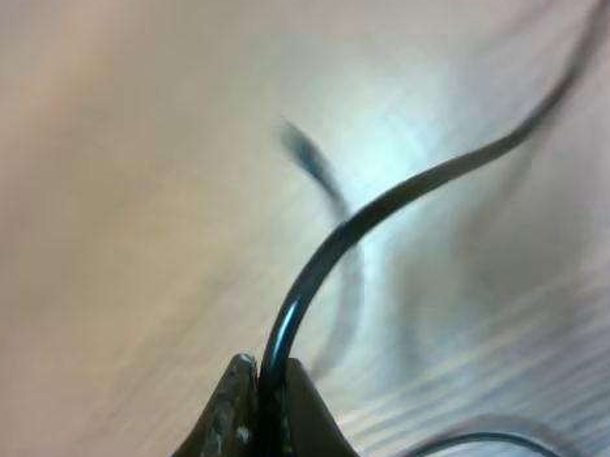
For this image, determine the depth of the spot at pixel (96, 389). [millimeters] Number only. 307
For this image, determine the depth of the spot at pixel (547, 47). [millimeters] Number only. 216
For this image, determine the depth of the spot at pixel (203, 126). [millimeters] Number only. 272
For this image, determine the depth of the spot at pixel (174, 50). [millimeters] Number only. 276
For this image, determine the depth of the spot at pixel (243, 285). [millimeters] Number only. 268
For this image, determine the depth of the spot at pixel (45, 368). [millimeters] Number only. 321
